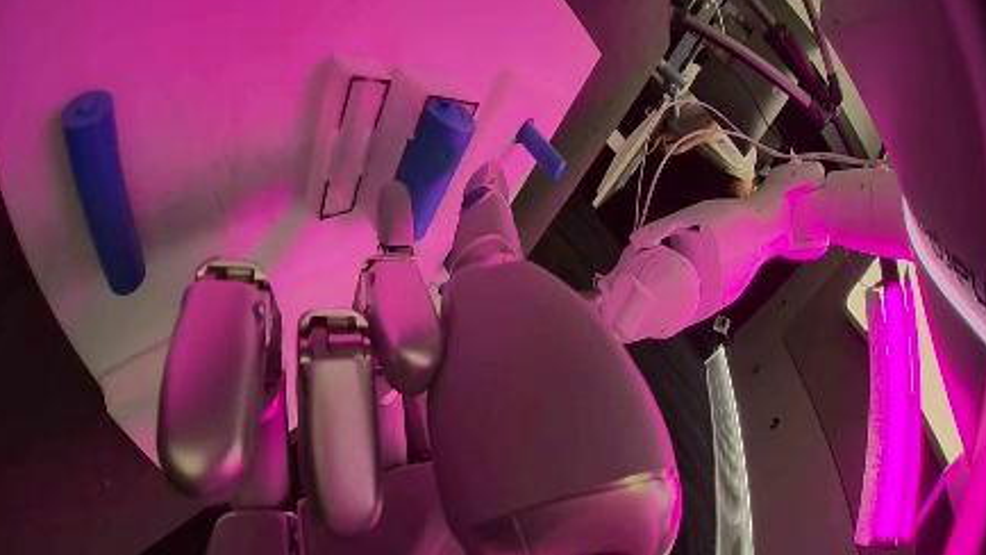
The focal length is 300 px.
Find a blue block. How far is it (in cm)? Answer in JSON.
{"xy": [432, 162], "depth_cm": 13.5}
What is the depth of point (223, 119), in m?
0.08
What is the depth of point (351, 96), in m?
0.10
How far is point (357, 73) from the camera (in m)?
0.09
